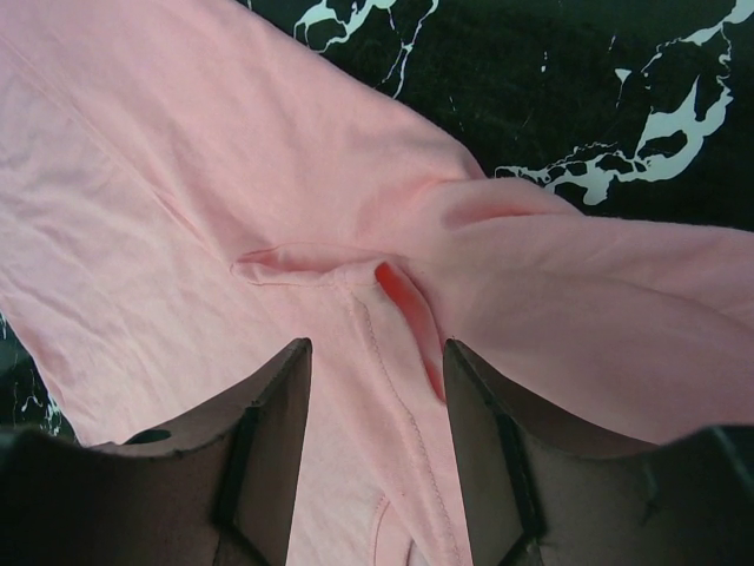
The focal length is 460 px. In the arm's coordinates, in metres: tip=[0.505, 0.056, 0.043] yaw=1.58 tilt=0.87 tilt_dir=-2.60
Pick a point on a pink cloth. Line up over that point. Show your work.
Pink cloth: at (216, 201)
Going straight down, the gripper lands at: (398, 337)
Error right in the picture ≈ -0.107 m
Error up in the picture ≈ 0.051 m
Picture right, in the arm's axes = (cos(yaw), sin(yaw)) = (cos(1.58), sin(1.58)) = (-0.009, 1.000)
Picture up, in the arm's axes = (-sin(yaw), cos(yaw)) = (-1.000, -0.009)
Move = error right · picture right + error up · picture up = -0.107 · (-0.009, 1.000) + 0.051 · (-1.000, -0.009) = (-0.050, -0.107) m
Target = tip + move = (0.505, 0.056) + (-0.050, -0.107) = (0.455, -0.051) m
Length of the move = √((-0.050)² + (-0.107)²) = 0.118 m
Lined up before moving (within 0.02 m)? 0.118 ≥ 0.02, so no
